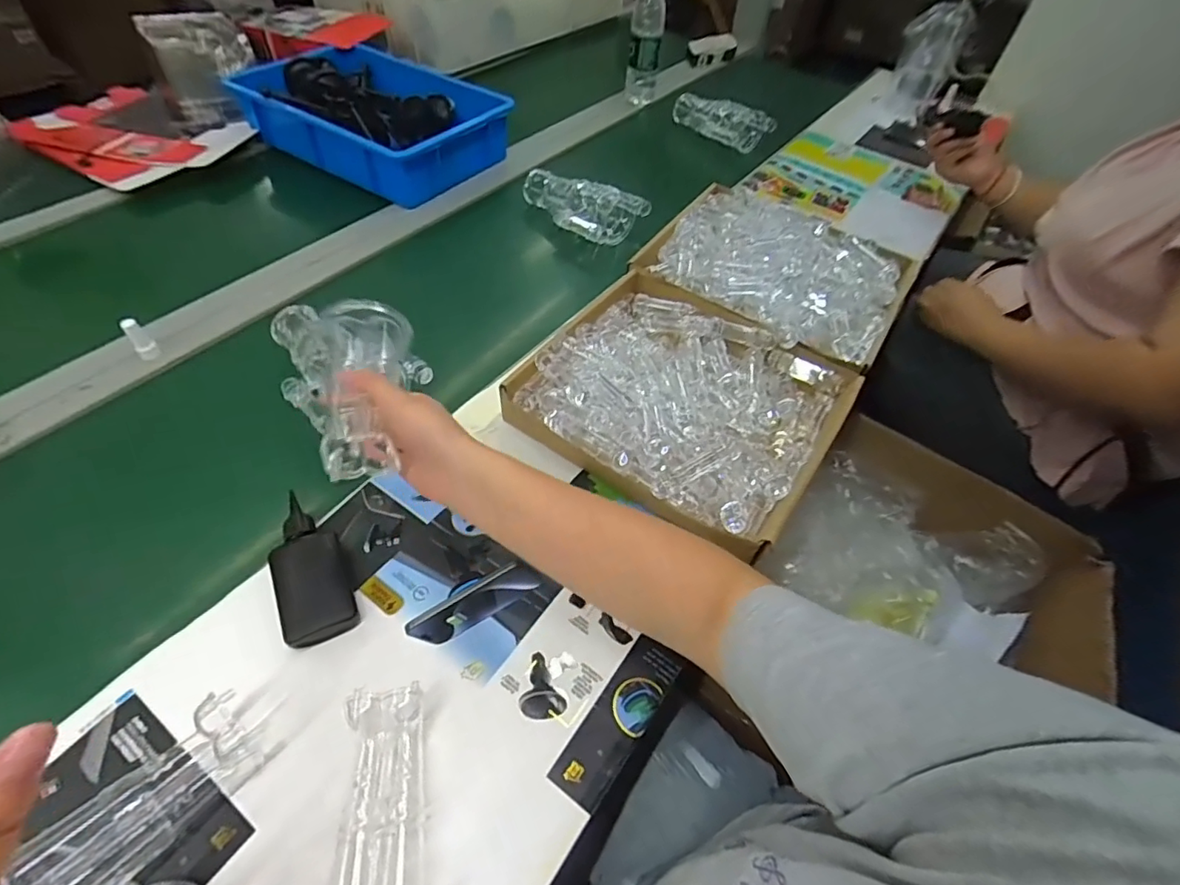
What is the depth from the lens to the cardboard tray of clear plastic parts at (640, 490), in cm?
59.2
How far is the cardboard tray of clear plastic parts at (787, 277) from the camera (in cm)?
74.2
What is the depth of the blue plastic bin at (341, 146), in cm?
93.9
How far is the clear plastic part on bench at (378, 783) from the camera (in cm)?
35.8
